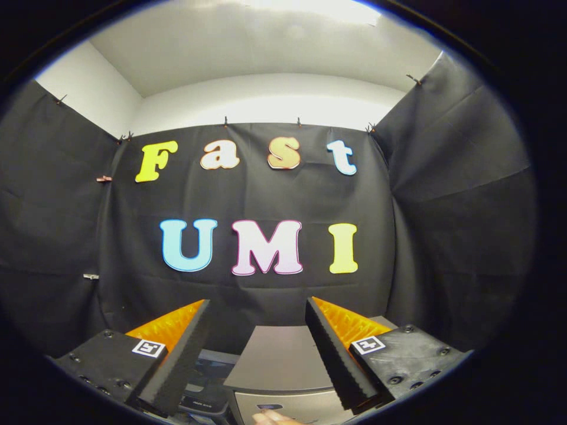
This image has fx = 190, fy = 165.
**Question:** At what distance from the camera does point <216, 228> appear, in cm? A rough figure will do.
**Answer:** Approximately 93 cm.

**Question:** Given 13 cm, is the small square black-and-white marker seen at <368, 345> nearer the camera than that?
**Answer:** Yes.

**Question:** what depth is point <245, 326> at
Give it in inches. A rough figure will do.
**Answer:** Approximately 31 in.

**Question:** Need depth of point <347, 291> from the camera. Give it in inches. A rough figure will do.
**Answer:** Approximately 35 in.

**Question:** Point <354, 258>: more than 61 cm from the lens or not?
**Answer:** Yes.

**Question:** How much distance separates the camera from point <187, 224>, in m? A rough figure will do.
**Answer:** Approximately 0.91 m.

